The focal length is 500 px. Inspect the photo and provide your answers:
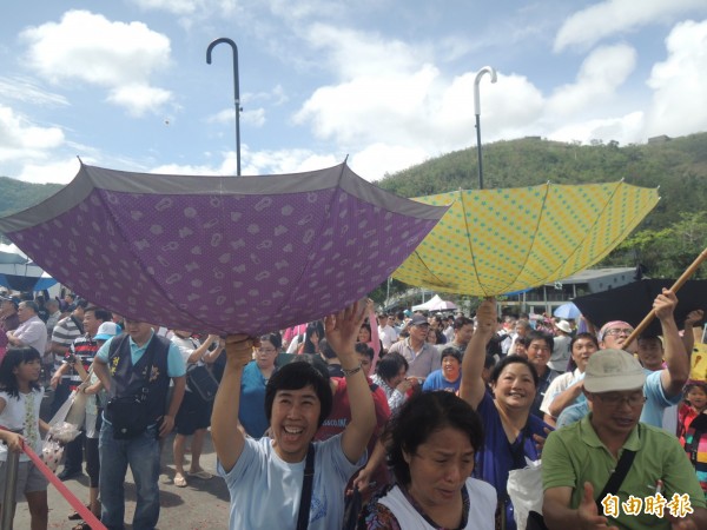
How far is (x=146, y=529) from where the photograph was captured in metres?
4.10

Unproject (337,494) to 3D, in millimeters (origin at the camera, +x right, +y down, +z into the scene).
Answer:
(-68, 978, 2139)

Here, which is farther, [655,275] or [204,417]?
[655,275]

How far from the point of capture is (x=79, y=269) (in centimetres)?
176

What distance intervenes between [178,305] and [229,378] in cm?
48

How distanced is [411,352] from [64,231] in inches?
224

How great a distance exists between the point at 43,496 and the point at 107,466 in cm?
52

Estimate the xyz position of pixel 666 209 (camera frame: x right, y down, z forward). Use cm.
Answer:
(4326, -774, 6931)

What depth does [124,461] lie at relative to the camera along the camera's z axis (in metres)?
4.08

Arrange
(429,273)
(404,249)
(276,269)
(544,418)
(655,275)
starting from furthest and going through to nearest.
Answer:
(655,275) → (544,418) → (429,273) → (404,249) → (276,269)

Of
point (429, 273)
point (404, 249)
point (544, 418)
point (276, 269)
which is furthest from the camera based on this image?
point (544, 418)

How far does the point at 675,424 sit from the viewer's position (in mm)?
3402

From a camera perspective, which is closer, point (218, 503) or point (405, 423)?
point (405, 423)

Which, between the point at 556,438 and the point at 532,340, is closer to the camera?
the point at 556,438

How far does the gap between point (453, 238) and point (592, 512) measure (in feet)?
4.34

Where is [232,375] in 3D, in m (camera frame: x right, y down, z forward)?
(-0.49, 0.45, 2.05)

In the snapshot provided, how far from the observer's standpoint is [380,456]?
2.44 m

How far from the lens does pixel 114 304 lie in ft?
6.15

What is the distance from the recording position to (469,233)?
8.25 feet

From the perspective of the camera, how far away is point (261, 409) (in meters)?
4.10

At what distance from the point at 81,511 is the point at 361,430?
1.47 metres

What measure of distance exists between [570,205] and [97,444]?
16.0 feet

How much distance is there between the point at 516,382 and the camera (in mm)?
2848
